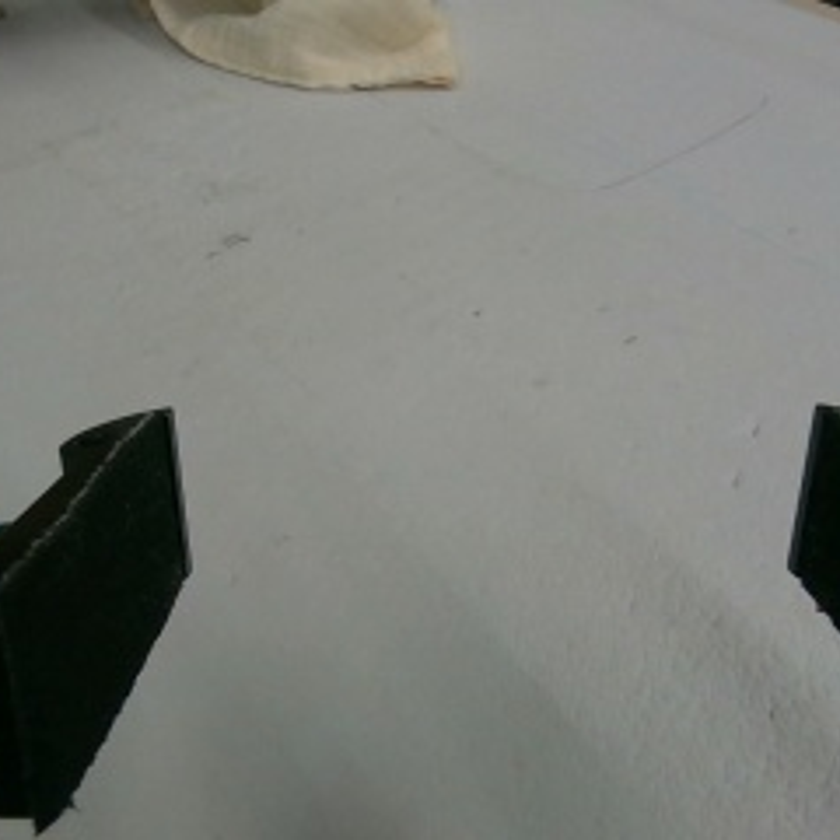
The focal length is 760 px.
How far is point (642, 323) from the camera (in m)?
0.22
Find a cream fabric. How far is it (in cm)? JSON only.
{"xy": [292, 43], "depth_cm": 32.7}
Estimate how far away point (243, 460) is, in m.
0.18
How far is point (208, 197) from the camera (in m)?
0.26
